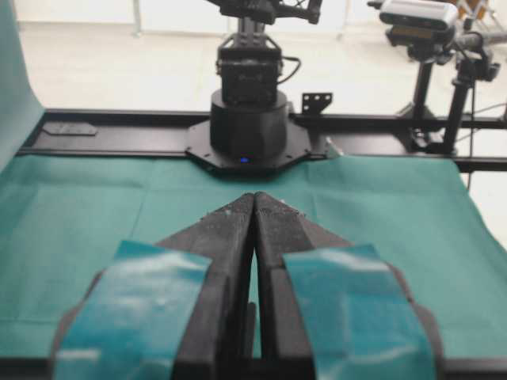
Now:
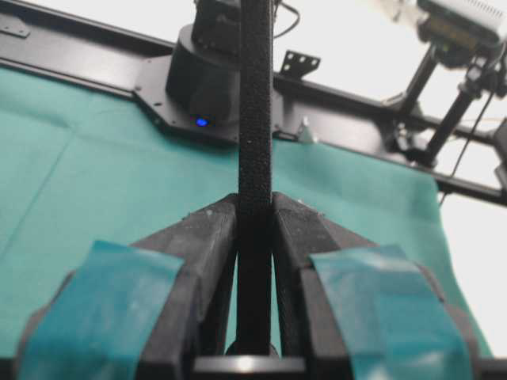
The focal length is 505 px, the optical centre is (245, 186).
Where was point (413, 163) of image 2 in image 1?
[434, 155]
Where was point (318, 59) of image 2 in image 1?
[330, 94]
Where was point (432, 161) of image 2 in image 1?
[451, 150]
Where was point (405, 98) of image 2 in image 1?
[414, 106]
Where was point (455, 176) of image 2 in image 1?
[474, 155]
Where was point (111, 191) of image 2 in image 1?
[185, 223]
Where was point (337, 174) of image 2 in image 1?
[366, 176]
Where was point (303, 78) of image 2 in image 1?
[323, 113]
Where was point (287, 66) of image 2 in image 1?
[306, 107]
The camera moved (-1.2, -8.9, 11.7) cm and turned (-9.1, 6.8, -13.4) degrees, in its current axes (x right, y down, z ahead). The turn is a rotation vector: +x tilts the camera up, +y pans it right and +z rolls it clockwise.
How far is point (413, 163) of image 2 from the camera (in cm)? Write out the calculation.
Match in image 1: (434, 155)
Lens distortion: small
With the camera's turn undone = (434, 155) rotated by (9.1, -6.8, 13.4) degrees = (382, 114)
Shift in y = 114 - 163 = -49 px
Pixels from centre = 114 - 186 = -72 px
Depth = (focal length * move down - pixels from centre * move ahead) / shift = (505 * (-8.9) - (-72) * 11.7) / (-49) = (-4494.5 - (-842.4)) / (-49) = -3652.1 / (-49) = 74.5 cm
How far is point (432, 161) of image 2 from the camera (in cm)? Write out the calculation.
Match in image 1: (451, 150)
Lens distortion: small
With the camera's turn undone = (451, 150) rotated by (9.1, -6.8, 13.4) degrees = (399, 113)
Shift in y = 113 - 161 = -48 px
Pixels from centre = 113 - 186 = -73 px
Depth = (focal length * move down - pixels from centre * move ahead) / shift = (505 * (-8.9) - (-73) * 11.7) / (-48) = (-4494.5 - (-854.1)) / (-48) = -3640.4 / (-48) = 75.8 cm
